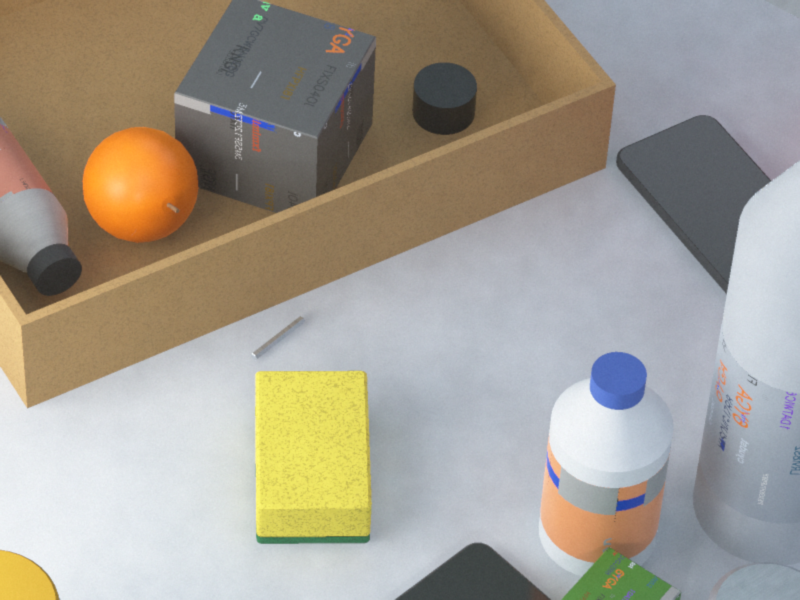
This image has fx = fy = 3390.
Question: how far away is the sponge at <312, 457> from the camera in this shot
(in feet) Roughly is fine.
Answer: 6ft

Question: Which one is more in the foreground, the bottle at <605, 466> or the cap at <444, 98>?
Answer: The bottle

Question: How far into the scene is the surface at <268, 587>, counting from the camera in feet? Roughly is fine.
Answer: 6ft

Question: Would you say the surface at <32, 591> is behind the surface at <189, 30>, depth-wise, from the camera's view? Reply YES or NO.
Answer: NO

Question: How far does the surface at <565, 434> lie from the point of view of this shot in feet? Roughly is fine.
Answer: 6ft

Question: Is the surface at <367, 154> more distant from the camera than 10ft? Reply YES or NO.
Answer: NO

